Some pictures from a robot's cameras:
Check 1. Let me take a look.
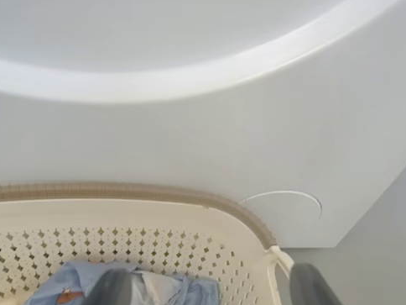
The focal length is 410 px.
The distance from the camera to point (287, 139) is 336 mm.
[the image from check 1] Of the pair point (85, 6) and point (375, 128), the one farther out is point (375, 128).
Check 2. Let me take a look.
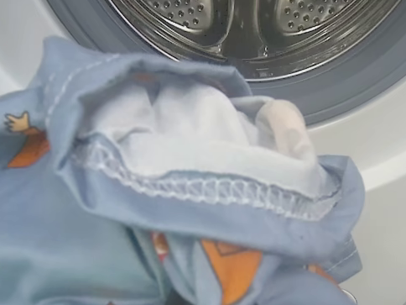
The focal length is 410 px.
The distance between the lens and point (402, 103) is 350 mm.
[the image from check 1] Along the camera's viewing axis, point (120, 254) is 395 mm out.
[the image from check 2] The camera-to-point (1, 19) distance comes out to 326 mm.
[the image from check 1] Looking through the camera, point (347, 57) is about 280 mm away.
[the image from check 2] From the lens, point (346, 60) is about 348 mm away.
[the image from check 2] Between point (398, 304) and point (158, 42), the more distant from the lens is point (398, 304).
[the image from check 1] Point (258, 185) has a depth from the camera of 378 mm.
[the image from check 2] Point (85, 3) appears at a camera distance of 333 mm.
